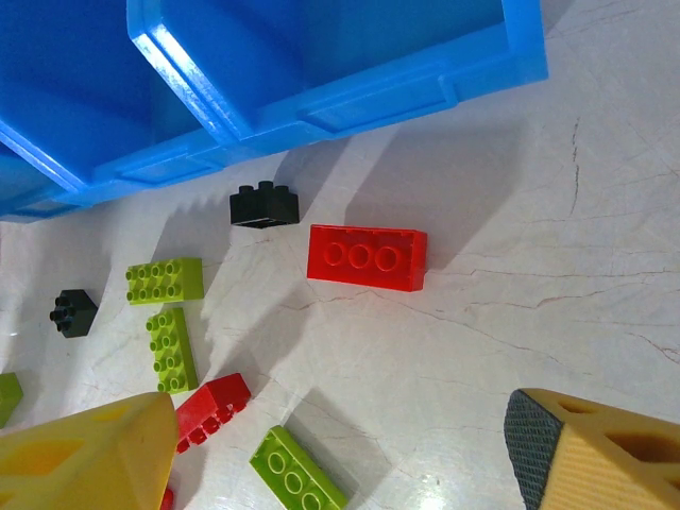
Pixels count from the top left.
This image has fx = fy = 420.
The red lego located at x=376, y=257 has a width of 0.03 m.
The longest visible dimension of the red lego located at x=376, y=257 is 0.06 m.
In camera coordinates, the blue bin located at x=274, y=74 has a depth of 0.24 m.
